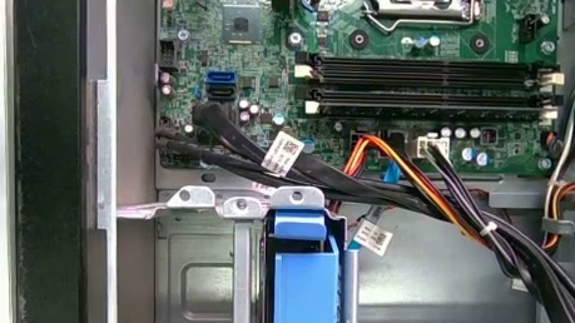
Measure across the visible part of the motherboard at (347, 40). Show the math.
Real size ≈ 24.3 cm
Opposite edges: (159, 40), (556, 40)
Size in pixels = 556 - 159 = 397 px
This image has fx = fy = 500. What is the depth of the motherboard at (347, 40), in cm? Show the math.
Distance = focal length × real size / size in pixels = 500 × 24.3 / 397 = 30.6 cm
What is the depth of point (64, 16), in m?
0.138
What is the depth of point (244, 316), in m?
0.165
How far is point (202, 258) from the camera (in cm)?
31.5
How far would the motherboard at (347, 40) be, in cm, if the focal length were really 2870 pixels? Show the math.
Distance = focal length × real size / size in pixels = 2870 × 24.3 / 397 = 175.7 cm
